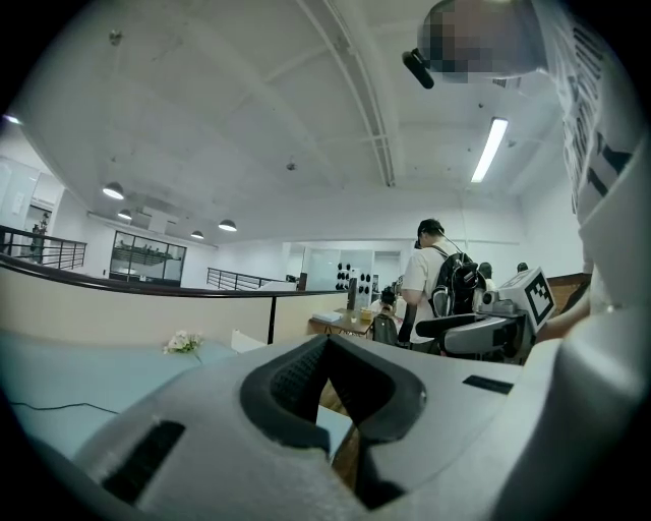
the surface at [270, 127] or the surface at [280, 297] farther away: surface at [270, 127]
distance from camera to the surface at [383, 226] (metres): 3.14
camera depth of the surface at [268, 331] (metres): 1.09
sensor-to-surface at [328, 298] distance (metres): 1.99
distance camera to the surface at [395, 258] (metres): 4.88
